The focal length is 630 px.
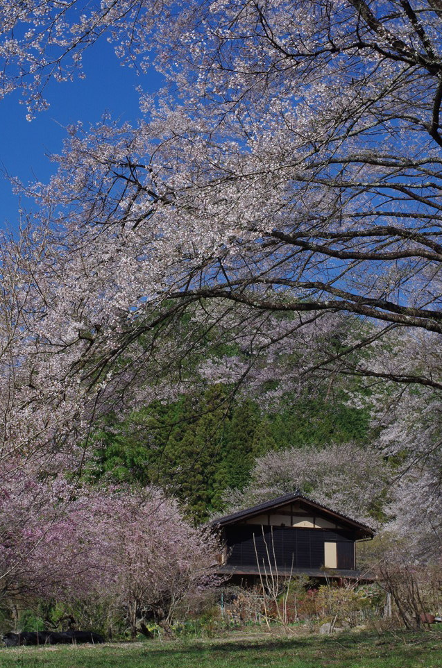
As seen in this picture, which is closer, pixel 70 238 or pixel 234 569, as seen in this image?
pixel 70 238

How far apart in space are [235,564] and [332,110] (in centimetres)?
2098

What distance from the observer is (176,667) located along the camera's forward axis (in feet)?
25.0

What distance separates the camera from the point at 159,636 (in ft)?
42.8

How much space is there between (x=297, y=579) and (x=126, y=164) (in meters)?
16.4

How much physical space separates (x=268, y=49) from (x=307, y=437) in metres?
28.9

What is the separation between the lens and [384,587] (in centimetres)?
1037

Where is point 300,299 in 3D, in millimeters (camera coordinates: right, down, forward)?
(744, -321, 5839)

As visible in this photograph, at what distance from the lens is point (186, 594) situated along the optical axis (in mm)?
13703

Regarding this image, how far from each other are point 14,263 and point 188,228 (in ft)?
6.26

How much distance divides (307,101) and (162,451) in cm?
318

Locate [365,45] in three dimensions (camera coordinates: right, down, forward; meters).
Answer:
(1.04, -2.07, 4.50)

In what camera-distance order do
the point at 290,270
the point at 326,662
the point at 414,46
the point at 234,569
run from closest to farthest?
the point at 414,46 < the point at 290,270 < the point at 326,662 < the point at 234,569

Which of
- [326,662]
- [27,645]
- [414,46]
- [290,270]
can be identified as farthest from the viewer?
[27,645]

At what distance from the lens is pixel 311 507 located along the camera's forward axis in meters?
24.0

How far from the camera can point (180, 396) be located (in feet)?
27.2

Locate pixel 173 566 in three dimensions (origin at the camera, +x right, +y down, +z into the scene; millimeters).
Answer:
(-1035, 5013, 13520)

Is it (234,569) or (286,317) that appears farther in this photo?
(234,569)

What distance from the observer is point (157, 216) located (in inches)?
197

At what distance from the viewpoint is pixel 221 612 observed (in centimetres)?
1596

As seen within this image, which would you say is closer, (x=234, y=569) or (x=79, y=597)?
(x=79, y=597)

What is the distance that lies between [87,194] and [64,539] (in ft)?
28.2

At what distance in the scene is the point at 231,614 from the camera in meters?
16.1
